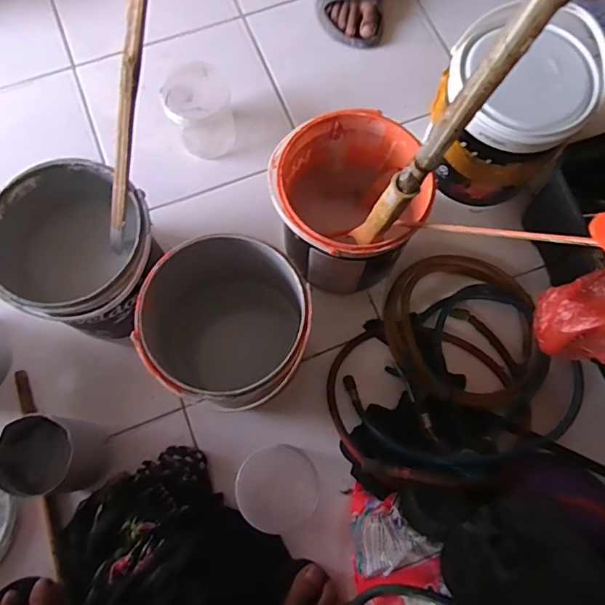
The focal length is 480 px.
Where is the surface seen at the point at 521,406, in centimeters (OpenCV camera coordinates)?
(28.3, 13.4, 62.3)

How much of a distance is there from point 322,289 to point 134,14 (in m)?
0.40

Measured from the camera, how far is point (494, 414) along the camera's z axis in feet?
2.04

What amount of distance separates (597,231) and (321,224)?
0.39 metres

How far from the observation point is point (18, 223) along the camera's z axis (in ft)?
1.88

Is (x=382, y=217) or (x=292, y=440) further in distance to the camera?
(x=292, y=440)

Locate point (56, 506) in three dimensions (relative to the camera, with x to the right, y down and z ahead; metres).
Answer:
(-0.307, 0.254, 0.602)

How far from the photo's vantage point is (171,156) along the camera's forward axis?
0.77 metres

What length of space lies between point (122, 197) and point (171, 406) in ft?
0.93

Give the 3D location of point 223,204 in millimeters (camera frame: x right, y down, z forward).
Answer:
(-119, -148, 729)

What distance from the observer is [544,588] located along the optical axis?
50.7 cm

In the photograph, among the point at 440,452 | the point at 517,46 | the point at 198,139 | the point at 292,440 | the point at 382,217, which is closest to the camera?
the point at 517,46

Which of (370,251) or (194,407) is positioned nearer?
(370,251)

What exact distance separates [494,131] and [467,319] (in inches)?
9.98

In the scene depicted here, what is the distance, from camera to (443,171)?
0.70 meters

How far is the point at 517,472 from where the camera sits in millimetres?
559

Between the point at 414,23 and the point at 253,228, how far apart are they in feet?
1.52

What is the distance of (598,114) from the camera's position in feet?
2.03

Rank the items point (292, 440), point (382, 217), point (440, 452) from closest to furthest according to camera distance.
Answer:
point (382, 217) → point (440, 452) → point (292, 440)

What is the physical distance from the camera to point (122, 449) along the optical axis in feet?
2.08

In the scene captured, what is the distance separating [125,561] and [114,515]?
0.05 metres

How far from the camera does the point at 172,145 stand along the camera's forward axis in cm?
76.5

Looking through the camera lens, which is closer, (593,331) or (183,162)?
(593,331)
